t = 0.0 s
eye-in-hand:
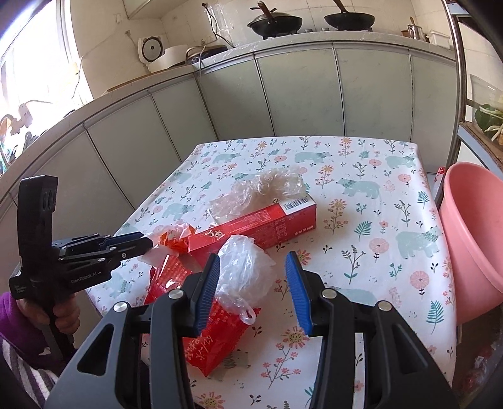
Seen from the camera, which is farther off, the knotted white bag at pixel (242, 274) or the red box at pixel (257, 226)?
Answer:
red box
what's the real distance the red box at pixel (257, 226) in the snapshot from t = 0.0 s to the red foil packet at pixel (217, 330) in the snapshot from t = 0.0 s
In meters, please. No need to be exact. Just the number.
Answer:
0.10
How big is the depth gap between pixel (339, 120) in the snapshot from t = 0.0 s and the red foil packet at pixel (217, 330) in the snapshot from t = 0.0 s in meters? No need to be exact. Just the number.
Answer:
0.74
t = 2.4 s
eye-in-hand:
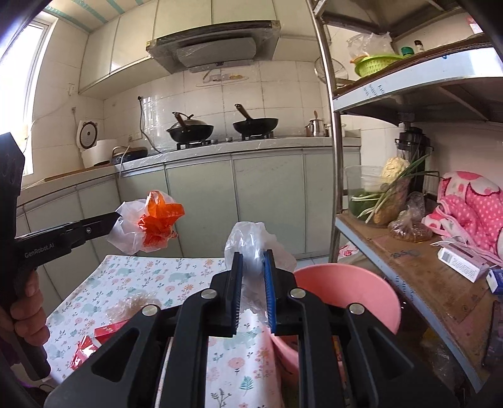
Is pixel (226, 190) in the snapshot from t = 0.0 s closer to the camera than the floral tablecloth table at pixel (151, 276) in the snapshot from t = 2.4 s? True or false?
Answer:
True.
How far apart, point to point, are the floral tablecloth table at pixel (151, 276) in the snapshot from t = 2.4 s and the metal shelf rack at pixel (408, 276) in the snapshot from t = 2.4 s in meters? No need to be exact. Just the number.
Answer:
0.58
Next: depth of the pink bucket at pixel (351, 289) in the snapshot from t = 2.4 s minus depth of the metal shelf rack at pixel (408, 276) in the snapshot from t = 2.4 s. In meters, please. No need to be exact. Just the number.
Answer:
0.07
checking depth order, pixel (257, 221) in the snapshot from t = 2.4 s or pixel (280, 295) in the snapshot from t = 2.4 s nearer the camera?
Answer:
pixel (280, 295) in the snapshot from t = 2.4 s
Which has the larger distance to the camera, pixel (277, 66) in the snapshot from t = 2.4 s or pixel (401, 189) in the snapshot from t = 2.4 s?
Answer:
pixel (277, 66) in the snapshot from t = 2.4 s
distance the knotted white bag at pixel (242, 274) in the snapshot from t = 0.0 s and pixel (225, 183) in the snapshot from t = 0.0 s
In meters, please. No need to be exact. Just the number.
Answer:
0.22
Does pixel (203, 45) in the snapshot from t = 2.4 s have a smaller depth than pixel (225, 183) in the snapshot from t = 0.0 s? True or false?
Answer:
False.
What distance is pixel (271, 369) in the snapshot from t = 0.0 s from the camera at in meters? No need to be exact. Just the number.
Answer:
0.11
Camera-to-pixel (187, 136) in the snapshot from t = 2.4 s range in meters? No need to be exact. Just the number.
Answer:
1.18
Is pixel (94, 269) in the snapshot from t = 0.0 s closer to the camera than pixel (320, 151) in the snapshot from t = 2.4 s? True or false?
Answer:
True.
